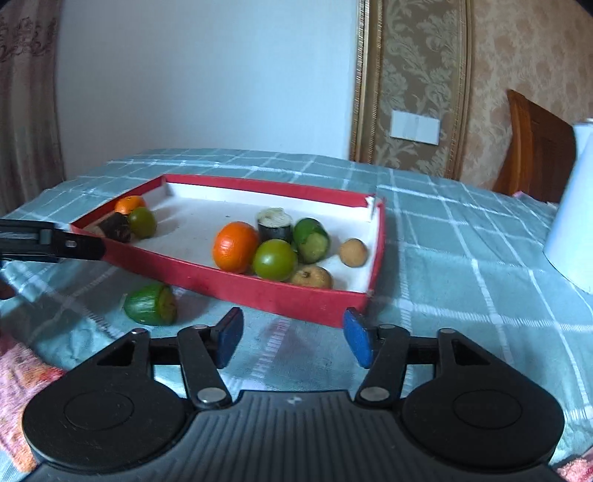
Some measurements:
So how far is the green round fruit located at (x=142, y=221) from the small brown fruit located at (x=311, y=277) in millimetres? Leave out the unit. -> 195
So how far is the larger orange located at (x=235, y=246) from pixel (x=370, y=387) in millimetres? Leave out the unit. -> 170
So how far is the round tan fruit located at (x=353, y=252) from the cut green fruit located at (x=149, y=303) in millimetres? Leave out the unit. -> 171
So how far is the checked teal cloth located at (x=463, y=267) from the red tray located at (x=281, y=292) in millimetres? Leave out the unit. -> 210
So how far is the dark stub located at (x=118, y=227) from pixel (x=73, y=133) in millimetres? Leave out the unit. -> 1087
So how far is pixel (x=230, y=247) from pixel (x=102, y=373) in millimetres? Leave out the unit. -> 162
Determine whether the small brown fruit located at (x=311, y=277) is located at a distance greater than 160 millimetres from the camera. Write 1 for yes and 0 for no. -> 1
The dark stub located at (x=118, y=227) closer than the red tray located at (x=281, y=292)? Write 1 for yes and 0 for no. -> 0
